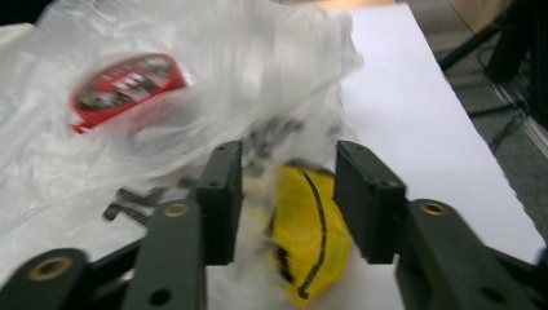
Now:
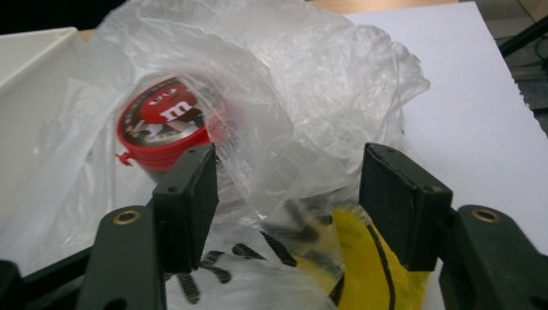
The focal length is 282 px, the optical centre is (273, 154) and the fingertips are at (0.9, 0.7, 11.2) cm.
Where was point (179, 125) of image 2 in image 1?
[132, 93]
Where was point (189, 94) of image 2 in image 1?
[144, 68]
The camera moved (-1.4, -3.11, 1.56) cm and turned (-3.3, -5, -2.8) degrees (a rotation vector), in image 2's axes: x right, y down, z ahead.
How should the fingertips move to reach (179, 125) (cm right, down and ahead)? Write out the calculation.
Same point in image 1: (132, 93)
Lens distortion: small
With the camera's turn undone = (132, 93) rotated by (3.3, 5, 2.8) degrees = (163, 72)
Disparity in y = 72 − 125 = -53 px
Pixels from centre = 72 − 154 = -82 px
Depth = (focal length × move down − pixels from centre × move ahead) ÷ disparity = (282 × (-3.11) − (-82) × 1.56) ÷ (-53) = (-877.02 − (-127.92)) ÷ (-53) = -749.1 ÷ (-53) = 14.1 cm
Right of the camera = (x − centre x) × depth ÷ focal length = (179 − 273) × 14.1 ÷ 282 = -4.7 cm
Down from the camera = (y − centre y) × depth ÷ focal length = (125 − 154) × 14.1 ÷ 282 = -1.4 cm
Offset = (right, down, depth) − fingertips = (-4.7, -1.4, 14.1) − (0.9, 0.7, 11.2) = (-5.6, -2.1, 2.9) cm
Would closing now pinch that exact spot? no
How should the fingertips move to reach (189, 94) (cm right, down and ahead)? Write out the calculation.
Same point in image 1: (144, 68)
Lens distortion: small
With the camera's turn undone = (144, 68) rotated by (3.3, 5, 2.8) degrees = (175, 48)
Disparity in y = 48 − 94 = -46 px
Pixels from centre = 48 − 154 = -106 px
Depth = (focal length × move down − pixels from centre × move ahead) ÷ disparity = (282 × (-3.11) − (-106) × 1.56) ÷ (-46) = (-877.02 − (-165.36)) ÷ (-46) = -711.66 ÷ (-46) = 15.5 cm
Right of the camera = (x − centre x) × depth ÷ focal length = (189 − 273) × 15.5 ÷ 282 = -4.6 cm
Down from the camera = (y − centre y) × depth ÷ focal length = (94 − 154) × 15.5 ÷ 282 = -3.3 cm
Offset = (right, down, depth) − fingertips = (-4.6, -3.3, 15.5) − (0.9, 0.7, 11.2) = (-5.5, -4.0, 4.3) cm
Would closing now pinch that exact spot? no
